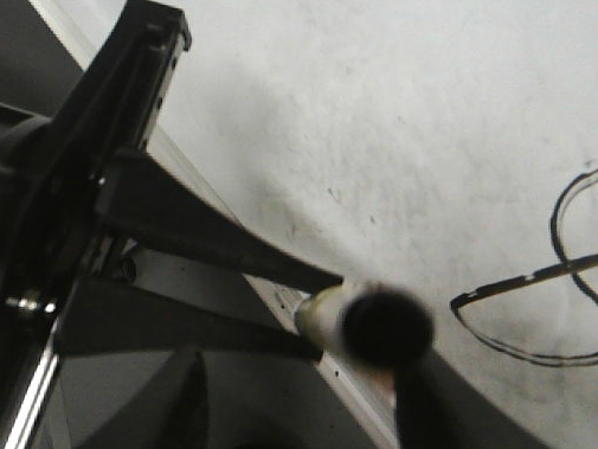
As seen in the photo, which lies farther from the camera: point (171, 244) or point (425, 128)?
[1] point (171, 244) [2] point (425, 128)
2
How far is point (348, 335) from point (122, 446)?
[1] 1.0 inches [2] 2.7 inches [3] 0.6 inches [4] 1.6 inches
4
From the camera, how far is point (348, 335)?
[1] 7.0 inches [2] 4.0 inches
2
